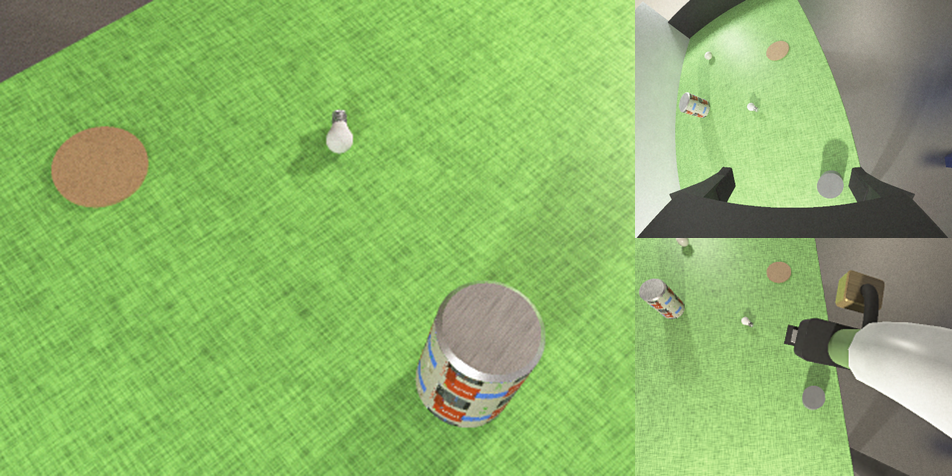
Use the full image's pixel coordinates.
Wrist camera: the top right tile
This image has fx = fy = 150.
- Does the end effector have to travel left to line up with the cylinder at (830, 184)? Write 1 for yes and 0 for no.
= 0
- fingertips to the bulb under 20cm? Write 1 for yes and 0 for no.
= 0
- What is the up/down distance the TCP must travel in the tool frame to align with the cylinder at (830, 184)? In cm, please. Leave out the unit. Count down as positive.
= +13.8
- How far is it, along the gripper's heading, from the fingertips to the cylinder at (830, 184)? In cm, please. Leave out the unit.
= 17.6
